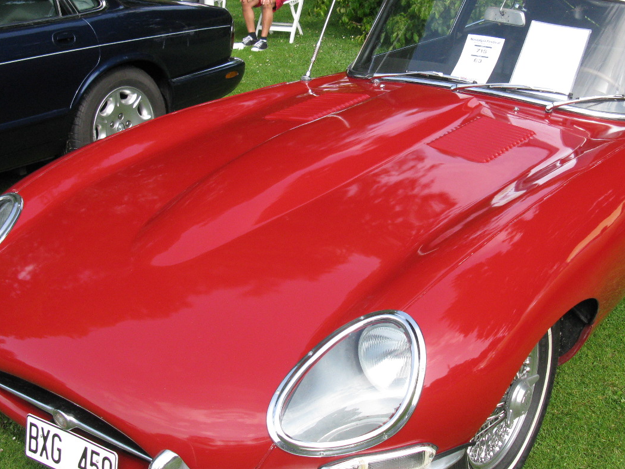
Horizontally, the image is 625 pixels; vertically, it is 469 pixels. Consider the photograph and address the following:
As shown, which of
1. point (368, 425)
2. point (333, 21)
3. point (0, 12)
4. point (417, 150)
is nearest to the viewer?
point (368, 425)

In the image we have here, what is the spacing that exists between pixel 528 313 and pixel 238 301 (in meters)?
0.80

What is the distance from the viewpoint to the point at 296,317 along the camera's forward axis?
2.02 metres

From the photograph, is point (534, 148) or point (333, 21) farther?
point (333, 21)

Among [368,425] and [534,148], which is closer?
[368,425]

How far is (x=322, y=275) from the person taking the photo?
213 cm

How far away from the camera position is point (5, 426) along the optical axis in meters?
2.81

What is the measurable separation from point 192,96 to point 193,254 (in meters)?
3.34

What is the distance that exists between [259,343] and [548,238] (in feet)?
3.02

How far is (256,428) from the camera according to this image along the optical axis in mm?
1849

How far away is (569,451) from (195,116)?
205 cm

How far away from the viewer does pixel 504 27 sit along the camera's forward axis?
124 inches

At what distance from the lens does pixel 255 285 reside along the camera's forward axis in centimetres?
214

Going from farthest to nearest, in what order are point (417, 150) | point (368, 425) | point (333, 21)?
point (333, 21), point (417, 150), point (368, 425)

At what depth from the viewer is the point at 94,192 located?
8.93 feet

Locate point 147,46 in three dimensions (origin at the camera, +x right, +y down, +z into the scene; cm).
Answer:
(-108, -123, 496)

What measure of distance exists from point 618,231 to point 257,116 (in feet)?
5.12

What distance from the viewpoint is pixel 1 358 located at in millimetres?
2142

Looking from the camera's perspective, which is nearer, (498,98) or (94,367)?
(94,367)

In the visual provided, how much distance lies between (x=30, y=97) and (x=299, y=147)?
2.30 meters

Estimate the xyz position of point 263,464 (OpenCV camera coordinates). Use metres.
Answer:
(-0.12, 0.56, 1.86)

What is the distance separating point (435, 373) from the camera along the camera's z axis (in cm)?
189

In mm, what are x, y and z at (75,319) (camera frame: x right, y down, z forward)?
(-657, 235, 2142)
